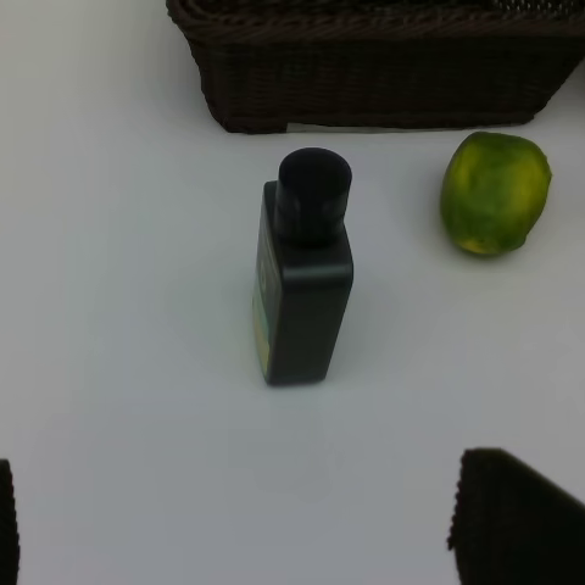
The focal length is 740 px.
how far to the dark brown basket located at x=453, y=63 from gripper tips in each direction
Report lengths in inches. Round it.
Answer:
right 6; up 1; forward 15
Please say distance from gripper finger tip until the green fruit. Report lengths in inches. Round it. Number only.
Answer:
14
